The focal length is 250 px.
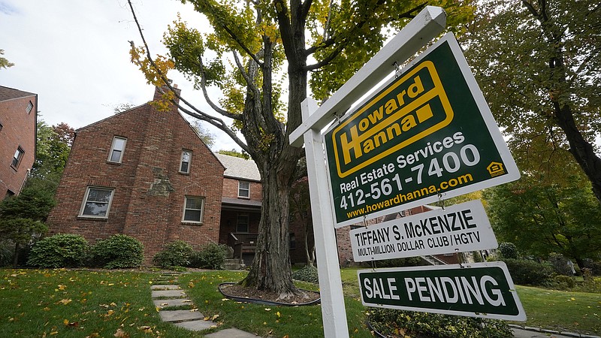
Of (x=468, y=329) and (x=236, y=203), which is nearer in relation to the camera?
(x=468, y=329)

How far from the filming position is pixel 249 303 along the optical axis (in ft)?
16.1

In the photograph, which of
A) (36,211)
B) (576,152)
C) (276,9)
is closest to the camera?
(276,9)

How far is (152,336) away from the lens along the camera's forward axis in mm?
3277

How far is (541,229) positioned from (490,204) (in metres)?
4.17

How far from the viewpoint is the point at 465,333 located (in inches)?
162

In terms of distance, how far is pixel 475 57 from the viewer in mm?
7367

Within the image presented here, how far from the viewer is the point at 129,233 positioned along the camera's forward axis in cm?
1171

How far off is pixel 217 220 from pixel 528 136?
14442 mm

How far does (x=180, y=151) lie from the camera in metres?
14.8

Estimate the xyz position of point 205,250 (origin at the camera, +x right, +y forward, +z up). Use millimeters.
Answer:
(-4611, 12094, -3955)

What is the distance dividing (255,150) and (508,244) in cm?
1992

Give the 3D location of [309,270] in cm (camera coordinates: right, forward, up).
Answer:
(42, 1109, -453)

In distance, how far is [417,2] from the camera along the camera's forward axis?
5.10 m

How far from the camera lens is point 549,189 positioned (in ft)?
45.0

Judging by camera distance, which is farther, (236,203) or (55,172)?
(55,172)

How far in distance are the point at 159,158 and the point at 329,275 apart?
14581 mm

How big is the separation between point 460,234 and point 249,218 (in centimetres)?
1756

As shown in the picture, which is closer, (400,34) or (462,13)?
(400,34)

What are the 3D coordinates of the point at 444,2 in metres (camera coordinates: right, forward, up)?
(2.96, 5.12, 3.42)

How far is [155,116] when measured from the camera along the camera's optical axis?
14.6 meters

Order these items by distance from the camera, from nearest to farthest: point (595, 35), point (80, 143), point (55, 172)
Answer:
point (595, 35), point (80, 143), point (55, 172)

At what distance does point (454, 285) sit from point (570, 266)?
25.2 m
